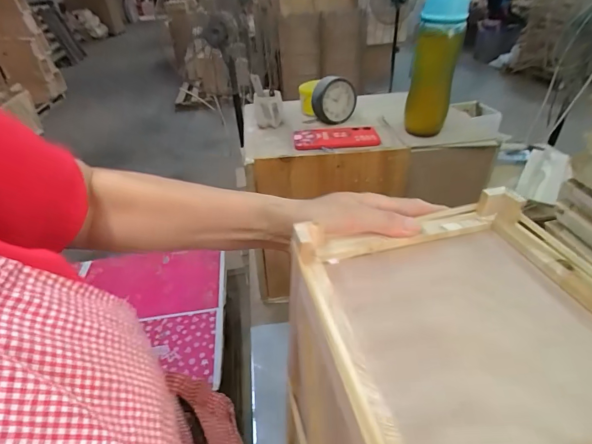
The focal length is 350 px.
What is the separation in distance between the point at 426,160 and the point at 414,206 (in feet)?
1.23

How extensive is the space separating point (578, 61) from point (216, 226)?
1.92 meters

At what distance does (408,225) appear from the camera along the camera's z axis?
0.31 m

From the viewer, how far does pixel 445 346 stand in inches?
9.28

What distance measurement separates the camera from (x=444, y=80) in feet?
2.06

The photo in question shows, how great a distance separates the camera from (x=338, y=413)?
1.042 feet

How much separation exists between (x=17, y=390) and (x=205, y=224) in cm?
21.0

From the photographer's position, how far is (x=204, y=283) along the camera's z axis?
1.22m

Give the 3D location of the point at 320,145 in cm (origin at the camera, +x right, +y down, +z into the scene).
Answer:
(4.6, -14.4, 65.4)

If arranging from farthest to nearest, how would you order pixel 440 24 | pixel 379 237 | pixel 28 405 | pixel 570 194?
pixel 440 24, pixel 570 194, pixel 379 237, pixel 28 405

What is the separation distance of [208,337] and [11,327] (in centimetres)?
95.6

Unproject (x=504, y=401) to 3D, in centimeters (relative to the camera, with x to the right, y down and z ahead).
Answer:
(12.3, 10.6, 20.5)

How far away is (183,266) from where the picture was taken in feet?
4.27

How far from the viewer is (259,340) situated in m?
0.73

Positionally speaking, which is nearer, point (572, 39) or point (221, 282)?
point (221, 282)

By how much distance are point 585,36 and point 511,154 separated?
1022 mm

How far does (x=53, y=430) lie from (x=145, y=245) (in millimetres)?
227

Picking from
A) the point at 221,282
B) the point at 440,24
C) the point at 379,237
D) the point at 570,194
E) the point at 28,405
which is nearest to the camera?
the point at 28,405

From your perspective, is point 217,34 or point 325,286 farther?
point 217,34

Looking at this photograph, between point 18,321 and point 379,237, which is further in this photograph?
point 379,237

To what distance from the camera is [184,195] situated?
1.114 ft

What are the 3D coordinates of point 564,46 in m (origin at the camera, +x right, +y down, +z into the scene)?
(1.164, -0.760, 1.501)

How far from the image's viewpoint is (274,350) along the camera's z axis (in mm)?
707
